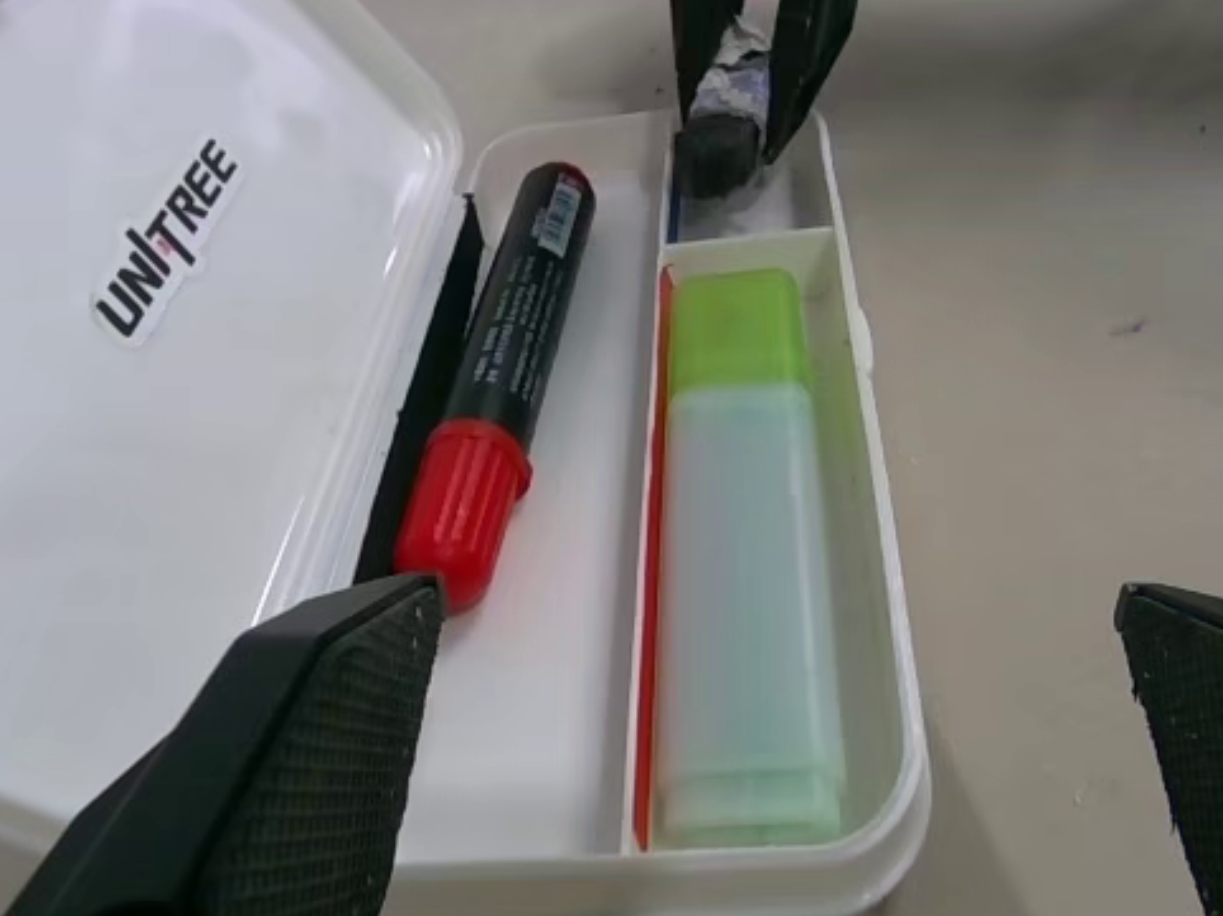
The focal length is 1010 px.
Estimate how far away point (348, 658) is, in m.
0.079
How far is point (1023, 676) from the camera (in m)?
0.154
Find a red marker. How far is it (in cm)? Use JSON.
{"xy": [473, 483], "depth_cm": 17.3}
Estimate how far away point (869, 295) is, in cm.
22.0
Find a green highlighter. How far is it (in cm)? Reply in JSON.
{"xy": [749, 714], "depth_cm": 13.6}
